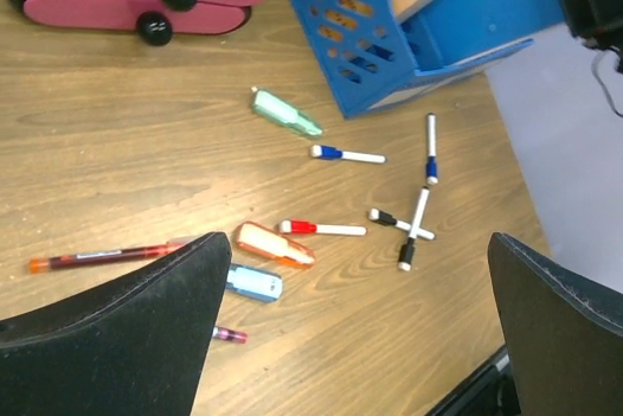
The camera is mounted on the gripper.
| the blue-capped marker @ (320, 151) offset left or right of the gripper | left: 6 centimeters |
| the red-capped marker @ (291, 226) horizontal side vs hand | left |
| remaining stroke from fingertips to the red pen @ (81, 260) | 10 centimeters |
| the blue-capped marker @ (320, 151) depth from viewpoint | 52 centimeters |
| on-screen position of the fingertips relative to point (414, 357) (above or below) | above |
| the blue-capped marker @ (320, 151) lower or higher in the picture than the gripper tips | higher |
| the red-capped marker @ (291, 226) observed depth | 47 centimeters |
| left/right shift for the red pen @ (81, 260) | left: 22 centimeters |
